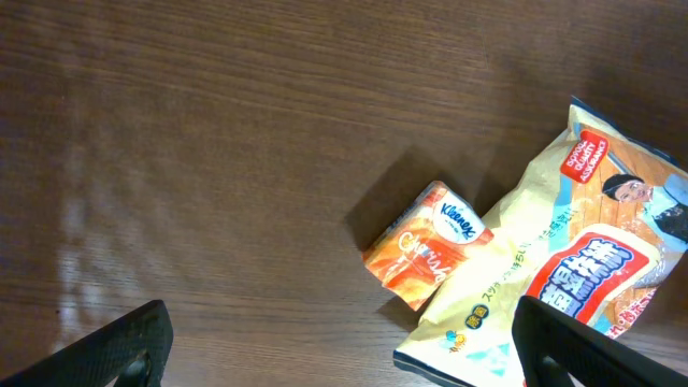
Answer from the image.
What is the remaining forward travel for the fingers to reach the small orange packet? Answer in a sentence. Only counting the approach direction, the small orange packet is forward of the fingertip plane by 12 centimetres.
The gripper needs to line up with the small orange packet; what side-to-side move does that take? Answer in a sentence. Taken left-right from the claw, the small orange packet is located 5 centimetres to the right.
